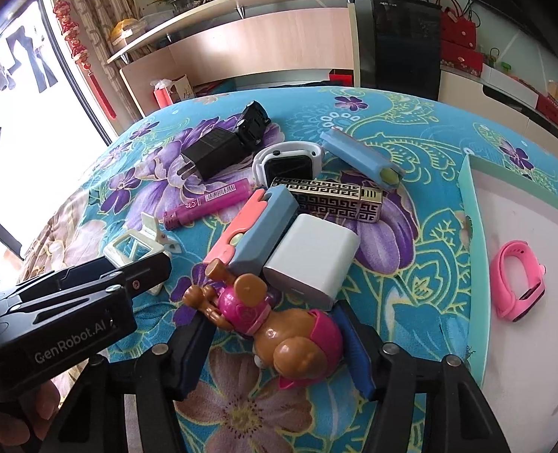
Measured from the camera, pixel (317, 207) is 0.163 metres away.
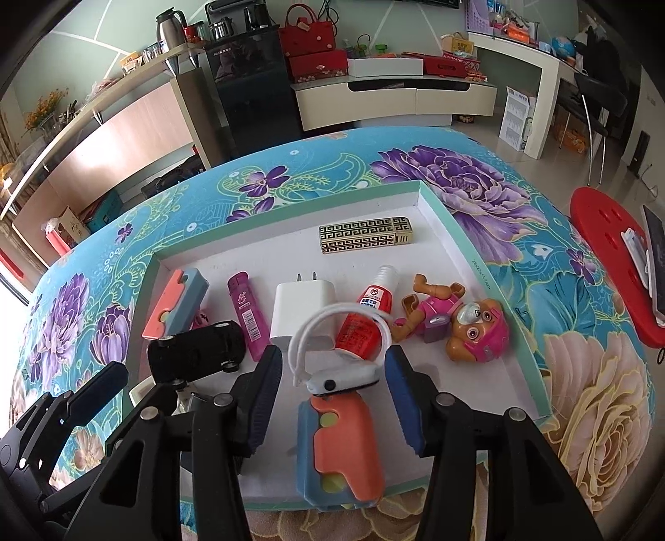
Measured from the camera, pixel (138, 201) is 1.252 metres away.
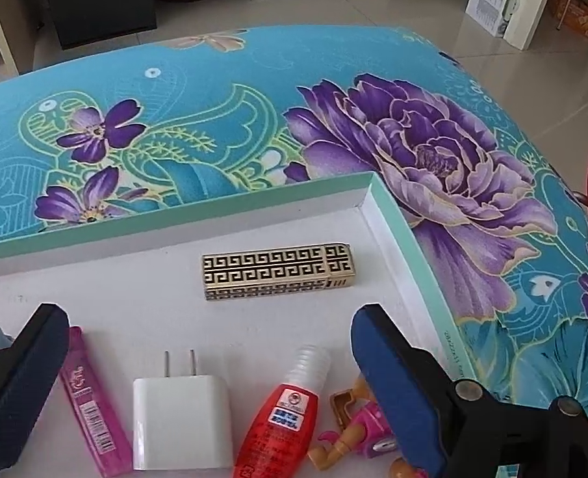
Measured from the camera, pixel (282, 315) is 0.209 metres away.
